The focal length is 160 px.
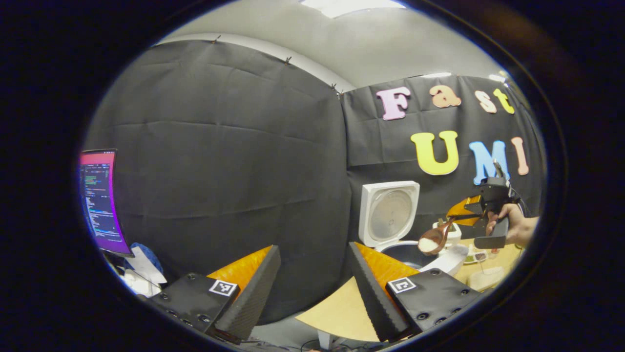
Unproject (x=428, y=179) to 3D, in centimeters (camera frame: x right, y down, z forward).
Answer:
(78.7, 1.8, 84.2)

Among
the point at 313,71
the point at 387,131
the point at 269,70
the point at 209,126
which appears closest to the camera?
the point at 209,126

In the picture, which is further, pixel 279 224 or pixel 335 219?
pixel 335 219

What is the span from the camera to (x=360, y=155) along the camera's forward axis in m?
1.229

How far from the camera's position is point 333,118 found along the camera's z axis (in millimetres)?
1265

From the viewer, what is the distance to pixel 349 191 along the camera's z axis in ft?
4.075

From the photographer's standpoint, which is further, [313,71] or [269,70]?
[313,71]

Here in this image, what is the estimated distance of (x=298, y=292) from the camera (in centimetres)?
79.1

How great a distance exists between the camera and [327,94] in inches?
50.33

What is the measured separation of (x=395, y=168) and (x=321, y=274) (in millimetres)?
1039

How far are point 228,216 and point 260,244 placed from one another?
238mm

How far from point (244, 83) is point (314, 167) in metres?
0.746

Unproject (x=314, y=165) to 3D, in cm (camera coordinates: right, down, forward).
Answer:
(1.1, -8.9, 102.7)

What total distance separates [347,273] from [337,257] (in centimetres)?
21.9

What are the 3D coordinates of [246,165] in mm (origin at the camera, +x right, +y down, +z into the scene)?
(-307, -63, 681)

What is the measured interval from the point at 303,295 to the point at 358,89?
6.932 feet

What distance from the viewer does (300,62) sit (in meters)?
1.973

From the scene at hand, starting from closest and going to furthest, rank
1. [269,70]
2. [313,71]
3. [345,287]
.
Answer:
1. [345,287]
2. [269,70]
3. [313,71]

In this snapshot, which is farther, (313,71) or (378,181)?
(313,71)

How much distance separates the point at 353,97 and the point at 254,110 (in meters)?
1.083

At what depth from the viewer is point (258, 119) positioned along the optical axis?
28.94 inches

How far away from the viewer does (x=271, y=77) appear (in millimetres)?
803

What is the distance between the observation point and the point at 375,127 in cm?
116.1
